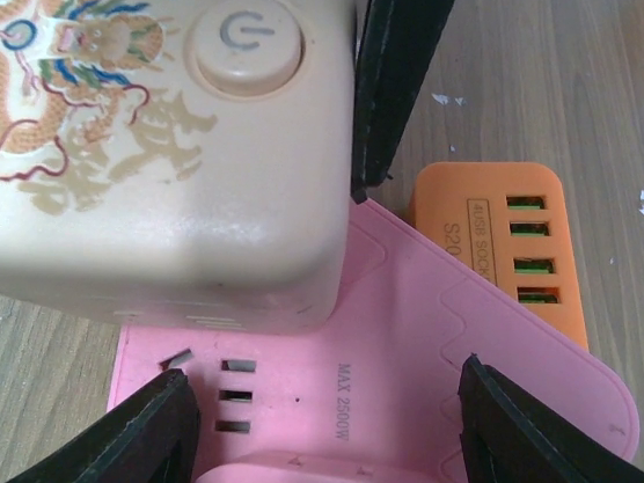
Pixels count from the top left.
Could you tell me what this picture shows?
A cream-coloured object with a dragon design and a round power button is seen close up above a pink power strip marked MAX 2500W, with an orange USB socket piece beside it on a wood-grain surface.

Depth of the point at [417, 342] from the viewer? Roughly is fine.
Approximately 0.10 m

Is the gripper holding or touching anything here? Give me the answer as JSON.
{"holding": null, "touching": "unclear; the black fingertips at the bottom overlap the pink object in view, but contact can't be confirmed"}

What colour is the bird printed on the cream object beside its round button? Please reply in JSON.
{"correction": "The printed design is a dragon, not a bird", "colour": "mostly orange, with blue and green touches"}

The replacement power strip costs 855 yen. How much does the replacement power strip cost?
It costs 855 yen.

